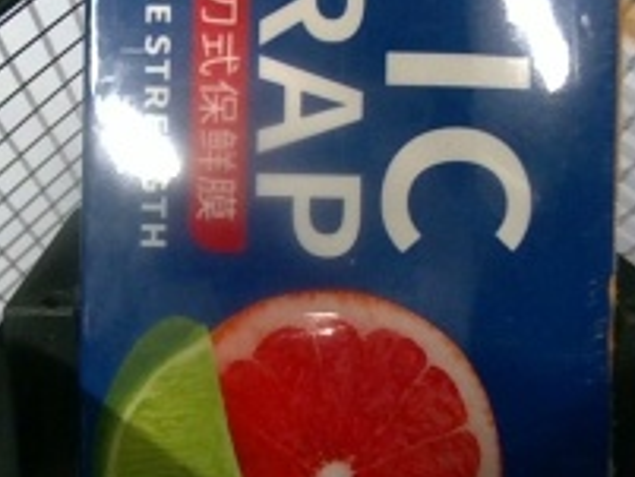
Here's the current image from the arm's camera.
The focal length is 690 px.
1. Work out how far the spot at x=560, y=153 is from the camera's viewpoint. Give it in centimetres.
Around 6.1 cm.
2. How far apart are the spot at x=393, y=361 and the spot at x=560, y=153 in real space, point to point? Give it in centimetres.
Around 2.3 cm.
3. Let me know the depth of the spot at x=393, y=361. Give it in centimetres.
Around 5.9 cm.
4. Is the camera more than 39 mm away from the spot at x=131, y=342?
Yes.
